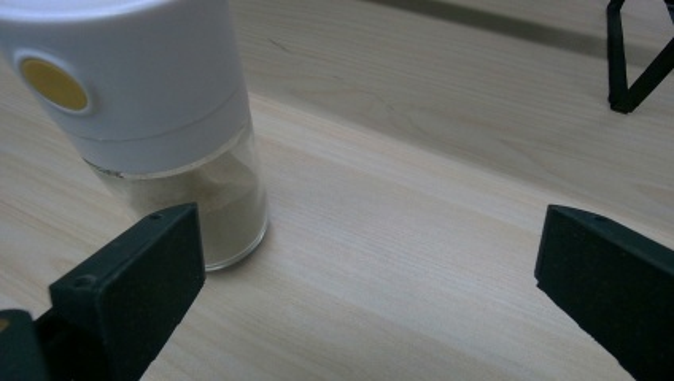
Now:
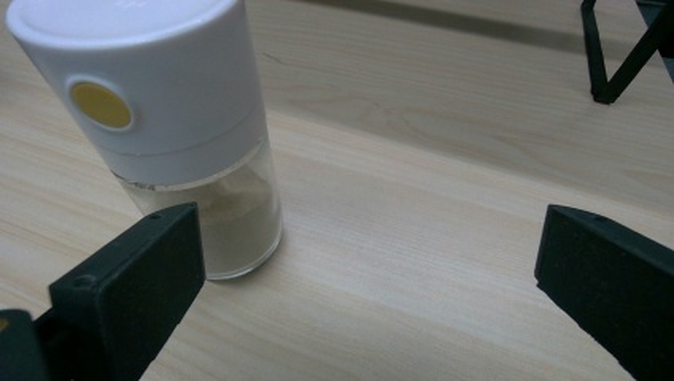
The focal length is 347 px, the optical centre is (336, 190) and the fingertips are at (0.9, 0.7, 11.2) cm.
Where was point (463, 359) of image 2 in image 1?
[443, 373]
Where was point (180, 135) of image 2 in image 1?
[145, 122]
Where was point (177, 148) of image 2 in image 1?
[144, 136]
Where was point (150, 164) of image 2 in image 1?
[117, 150]
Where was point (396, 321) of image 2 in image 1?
[377, 328]
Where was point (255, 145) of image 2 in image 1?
[232, 136]
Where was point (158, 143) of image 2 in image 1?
[122, 129]
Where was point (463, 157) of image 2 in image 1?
[465, 160]
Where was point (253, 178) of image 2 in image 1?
[236, 168]
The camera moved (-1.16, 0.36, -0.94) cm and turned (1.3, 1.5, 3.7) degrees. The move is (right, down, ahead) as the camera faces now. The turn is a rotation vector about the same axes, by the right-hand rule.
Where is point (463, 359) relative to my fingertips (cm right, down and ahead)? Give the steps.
Match in image 1: (443, 373)
Lens distortion: small
Corrected for the turn = (443, 373) rotated by (-1.3, -1.5, -3.7) degrees = (446, 375)
Parallax in x = 446 - 463 = -17 px
Pixels from centre = 446 - 336 = 110 px
Depth = (focal length * move right - pixels from centre * move ahead) / parallax = (347 * (-1.16) - 110 * (-0.94)) / (-17) = (-402.52 - (-103.4)) / (-17) = -299.12 / (-17) = 17.6 cm
Right of the camera = (x - centre x) * depth / focal length = (463 - 336) * 17.6 / 347 = 6.4 cm
Down from the camera = (y - centre y) * depth / focal length = (359 - 190) * 17.6 / 347 = 8.6 cm
Offset = (right, down, depth) - fingertips = (6.4, 8.6, 17.6) - (0.9, 0.7, 11.2) = (5.5, 7.9, 6.4) cm
Between the fingers? no
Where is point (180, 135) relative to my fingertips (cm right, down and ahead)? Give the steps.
Match in image 1: (145, 122)
Lens distortion: small
Corrected for the turn = (145, 122) rotated by (-1.3, -1.5, -3.7) degrees = (130, 142)
Parallax in x = 130 - 180 = -50 px
Pixels from centre = 130 - 336 = -206 px
Depth = (focal length * move right - pixels from centre * move ahead) / parallax = (347 * (-1.16) - (-206) * (-0.94)) / (-50) = (-402.52 - 193.64) / (-50) = -596.16 / (-50) = 11.9 cm
Right of the camera = (x - centre x) * depth / focal length = (180 - 336) * 11.9 / 347 = -5.3 cm
Down from the camera = (y - centre y) * depth / focal length = (135 - 190) * 11.9 / 347 = -1.9 cm
Offset = (right, down, depth) - fingertips = (-5.3, -1.9, 11.9) - (0.9, 0.7, 11.2) = (-6.2, -2.6, 0.7) cm
Between the fingers? no
